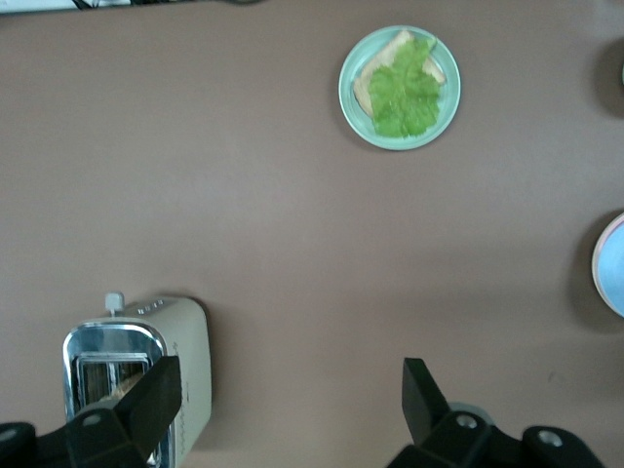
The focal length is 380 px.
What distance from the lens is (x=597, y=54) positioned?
60.6 centimetres

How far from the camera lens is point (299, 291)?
66.1 centimetres

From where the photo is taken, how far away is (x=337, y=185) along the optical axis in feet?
2.120

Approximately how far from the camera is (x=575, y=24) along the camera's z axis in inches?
23.87

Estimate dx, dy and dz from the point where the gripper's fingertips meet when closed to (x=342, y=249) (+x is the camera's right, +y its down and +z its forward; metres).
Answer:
(0.058, -0.044, 0.487)

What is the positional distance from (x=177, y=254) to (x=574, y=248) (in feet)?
2.234

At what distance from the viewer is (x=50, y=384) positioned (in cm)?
69.9

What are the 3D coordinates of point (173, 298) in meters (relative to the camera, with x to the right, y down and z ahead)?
(-0.246, 0.105, 0.653)

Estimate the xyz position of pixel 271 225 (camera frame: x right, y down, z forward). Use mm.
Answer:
(-75, -22, 657)

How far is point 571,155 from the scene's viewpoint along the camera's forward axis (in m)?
0.619

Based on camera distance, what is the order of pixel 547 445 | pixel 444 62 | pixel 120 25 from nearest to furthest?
pixel 547 445 → pixel 444 62 → pixel 120 25

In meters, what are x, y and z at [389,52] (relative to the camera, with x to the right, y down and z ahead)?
(0.117, -0.293, 0.591)

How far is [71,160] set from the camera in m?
0.672

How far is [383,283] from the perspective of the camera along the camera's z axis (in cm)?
65.1

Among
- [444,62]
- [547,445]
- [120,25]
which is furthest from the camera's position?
[120,25]

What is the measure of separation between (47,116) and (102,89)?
11.5 centimetres

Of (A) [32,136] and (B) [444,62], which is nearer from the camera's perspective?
(B) [444,62]

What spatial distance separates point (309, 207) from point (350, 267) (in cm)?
12.6

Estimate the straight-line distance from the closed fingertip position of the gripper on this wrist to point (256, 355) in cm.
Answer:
53.8

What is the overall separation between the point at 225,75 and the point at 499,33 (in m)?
0.461

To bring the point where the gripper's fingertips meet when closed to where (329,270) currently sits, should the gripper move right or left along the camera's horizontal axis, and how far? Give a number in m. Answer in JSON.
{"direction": "right", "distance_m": 0.035}

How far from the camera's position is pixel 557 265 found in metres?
0.632

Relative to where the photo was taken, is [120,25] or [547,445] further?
[120,25]

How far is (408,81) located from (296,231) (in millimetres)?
300

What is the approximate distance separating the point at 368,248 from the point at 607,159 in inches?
16.49

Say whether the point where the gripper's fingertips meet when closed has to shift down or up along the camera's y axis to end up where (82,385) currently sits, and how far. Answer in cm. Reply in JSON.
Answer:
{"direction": "down", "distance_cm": 14.3}

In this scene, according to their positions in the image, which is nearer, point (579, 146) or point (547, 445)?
point (547, 445)
